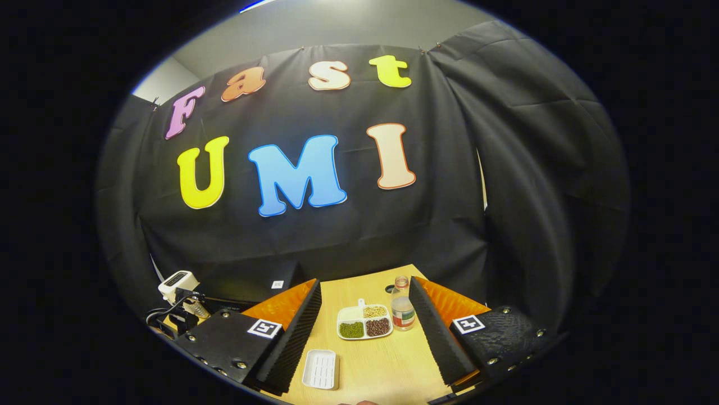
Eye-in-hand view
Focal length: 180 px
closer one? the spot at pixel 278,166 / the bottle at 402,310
the bottle at 402,310
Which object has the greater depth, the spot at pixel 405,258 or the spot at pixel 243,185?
the spot at pixel 405,258
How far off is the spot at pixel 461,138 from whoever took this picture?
67.9 cm
